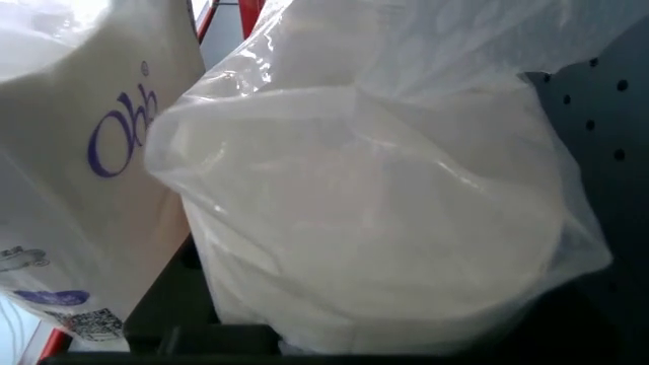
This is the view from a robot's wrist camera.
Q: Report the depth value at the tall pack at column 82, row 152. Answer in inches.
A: 4.6 in.
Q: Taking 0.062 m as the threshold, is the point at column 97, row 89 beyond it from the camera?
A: Yes.
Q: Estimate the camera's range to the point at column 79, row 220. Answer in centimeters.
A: 12.4 cm.
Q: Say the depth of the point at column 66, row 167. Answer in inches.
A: 4.5 in.
